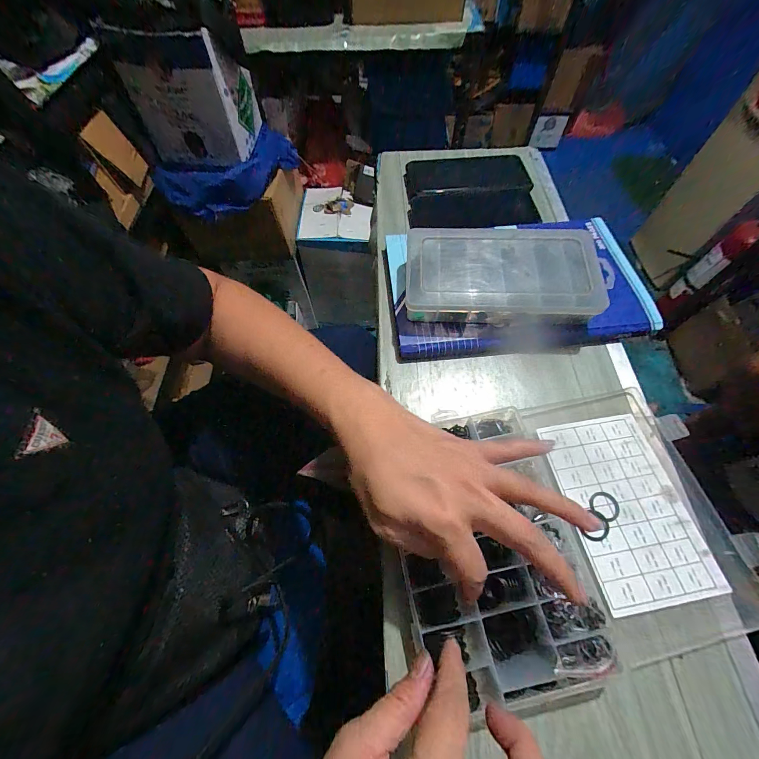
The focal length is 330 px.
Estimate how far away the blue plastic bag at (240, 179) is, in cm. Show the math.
Endpoints: (167, 201), (296, 150)
Physical size ≈ 35.1 cm
Size in pixels = √((296 − 167)² + (201 − 150)²) = 139 px
Depth = focal length × physical size / size in pixels = 330 × 35.1 / 139 = 83.3 cm
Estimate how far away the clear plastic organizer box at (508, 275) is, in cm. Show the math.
Endpoints: (405, 275), (603, 275)
Physical size ≈ 21.5 cm
Size in pixels = 603 − 405 = 198 px
Depth = focal length × physical size / size in pixels = 330 × 21.5 / 198 = 35.8 cm
